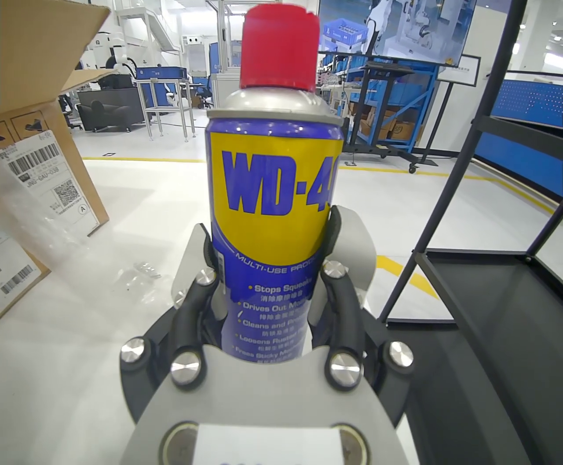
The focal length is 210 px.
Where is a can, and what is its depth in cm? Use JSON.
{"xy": [274, 144], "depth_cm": 7.1}
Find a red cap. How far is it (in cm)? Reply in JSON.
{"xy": [280, 34], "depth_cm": 7.1}
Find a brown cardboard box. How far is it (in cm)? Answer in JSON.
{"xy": [55, 175], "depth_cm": 21.6}
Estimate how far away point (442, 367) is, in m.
0.683
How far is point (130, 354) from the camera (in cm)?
6.5
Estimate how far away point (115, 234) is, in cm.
27.8
